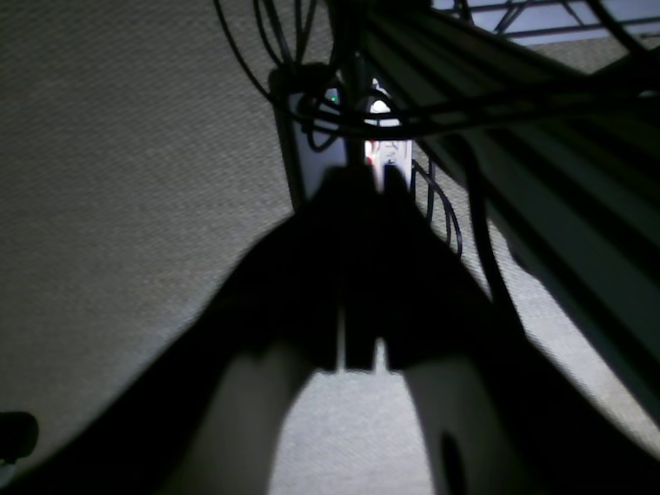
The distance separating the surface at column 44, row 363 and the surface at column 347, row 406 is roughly 0.503 meters.
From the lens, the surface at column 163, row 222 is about 0.665 meters away.
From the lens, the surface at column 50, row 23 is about 0.536 meters away.
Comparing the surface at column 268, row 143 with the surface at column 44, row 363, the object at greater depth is the surface at column 44, row 363.
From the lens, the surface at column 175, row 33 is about 0.546 meters away.
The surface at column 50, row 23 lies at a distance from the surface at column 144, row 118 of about 0.132 meters.
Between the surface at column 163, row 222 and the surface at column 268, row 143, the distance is 0.185 meters.
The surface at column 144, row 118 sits 0.593 meters from the camera.
